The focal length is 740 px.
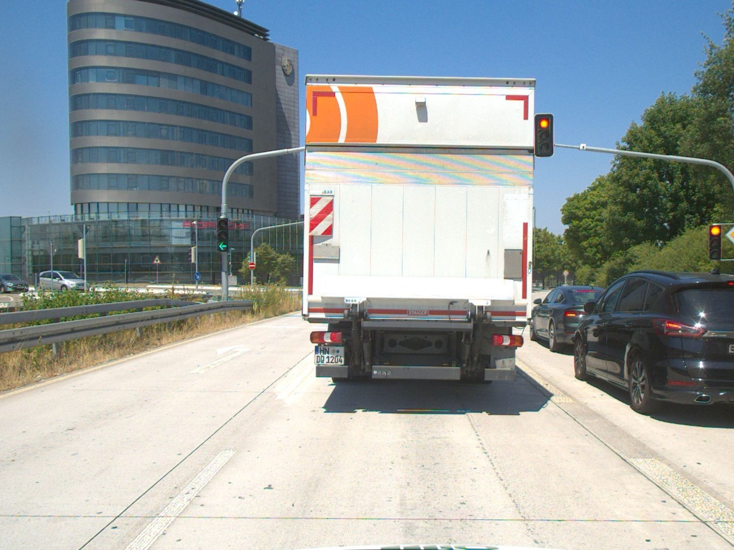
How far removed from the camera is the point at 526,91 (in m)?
8.26

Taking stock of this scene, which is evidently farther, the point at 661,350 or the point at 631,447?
the point at 661,350

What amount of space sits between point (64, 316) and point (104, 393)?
3890 mm

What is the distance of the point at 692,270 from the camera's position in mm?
9330

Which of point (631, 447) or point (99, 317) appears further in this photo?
point (99, 317)

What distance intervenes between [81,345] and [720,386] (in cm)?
1146

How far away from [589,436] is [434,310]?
2010 mm

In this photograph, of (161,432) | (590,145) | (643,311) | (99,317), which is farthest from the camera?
(590,145)

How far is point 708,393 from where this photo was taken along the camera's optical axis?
769cm

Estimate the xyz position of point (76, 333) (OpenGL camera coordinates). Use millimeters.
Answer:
(-5012, -972, -13066)

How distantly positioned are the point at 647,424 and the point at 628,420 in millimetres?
251

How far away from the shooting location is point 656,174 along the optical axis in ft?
155

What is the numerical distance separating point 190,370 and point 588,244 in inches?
2469

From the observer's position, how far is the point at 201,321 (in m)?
20.9

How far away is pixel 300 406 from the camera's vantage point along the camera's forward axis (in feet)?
29.2

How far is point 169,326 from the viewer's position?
62.0ft

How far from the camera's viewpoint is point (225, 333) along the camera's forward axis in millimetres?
19578

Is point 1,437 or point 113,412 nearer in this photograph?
point 1,437

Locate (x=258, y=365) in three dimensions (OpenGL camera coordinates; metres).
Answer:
(-1.87, -1.49, -12.96)

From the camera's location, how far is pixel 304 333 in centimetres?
1970

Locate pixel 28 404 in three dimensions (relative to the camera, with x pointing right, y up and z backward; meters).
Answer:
(-4.01, -1.47, -8.97)

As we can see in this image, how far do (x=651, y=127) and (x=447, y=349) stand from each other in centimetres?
4689

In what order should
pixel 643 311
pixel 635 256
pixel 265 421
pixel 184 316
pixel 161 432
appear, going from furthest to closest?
pixel 635 256 > pixel 184 316 > pixel 643 311 > pixel 265 421 > pixel 161 432
